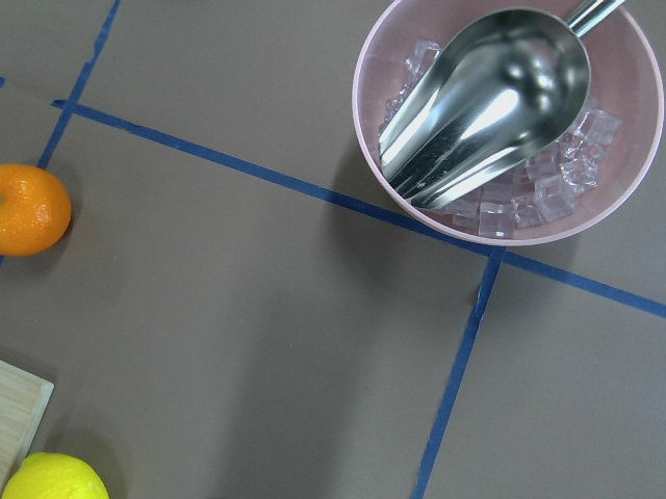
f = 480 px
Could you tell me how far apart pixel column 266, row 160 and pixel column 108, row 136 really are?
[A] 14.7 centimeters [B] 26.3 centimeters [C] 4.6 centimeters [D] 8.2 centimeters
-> [A]
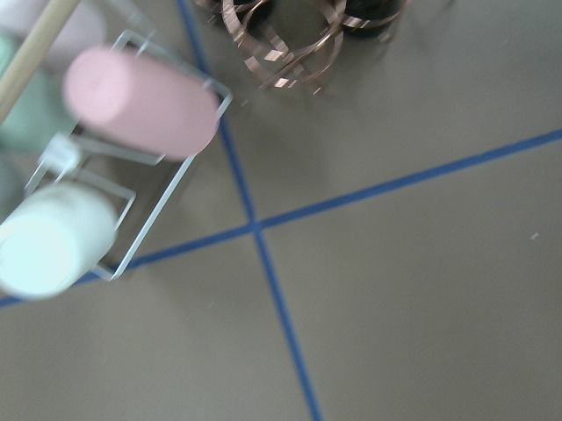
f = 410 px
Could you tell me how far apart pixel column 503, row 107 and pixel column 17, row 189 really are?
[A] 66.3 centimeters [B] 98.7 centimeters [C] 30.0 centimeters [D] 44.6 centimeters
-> [D]
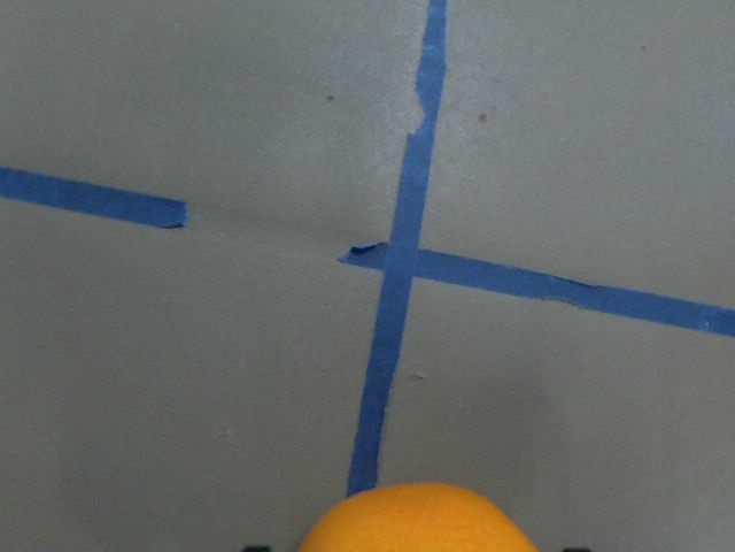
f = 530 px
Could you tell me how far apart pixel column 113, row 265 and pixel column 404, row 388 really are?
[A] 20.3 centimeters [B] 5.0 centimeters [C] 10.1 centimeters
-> [C]
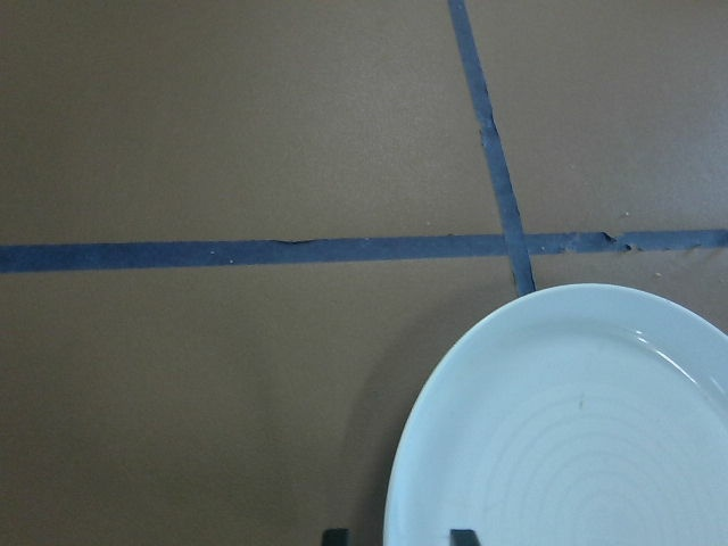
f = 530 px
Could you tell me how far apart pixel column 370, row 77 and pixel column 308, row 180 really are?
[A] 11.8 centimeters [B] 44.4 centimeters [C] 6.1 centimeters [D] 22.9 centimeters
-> [C]
